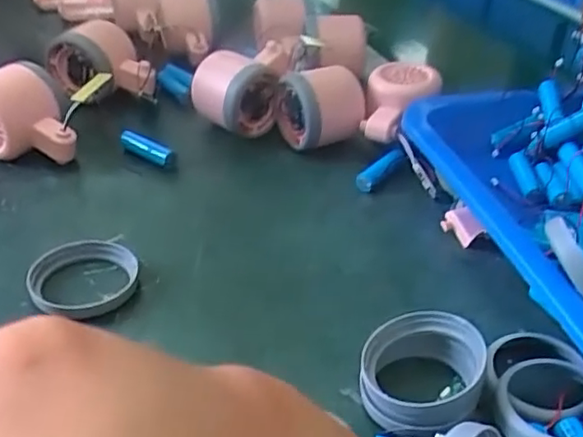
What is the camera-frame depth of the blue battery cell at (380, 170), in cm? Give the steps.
Edge pixels: (358, 188), (401, 149)
Actual size across the line of sight ≈ 4.4 cm
Size in the image = √((401 - 358)² + (188 - 149)²) = 58 px
Focal length ≈ 640 px
Distance = focal length × actual size / size in the image = 640 × 4.4 / 58 = 48.6 cm
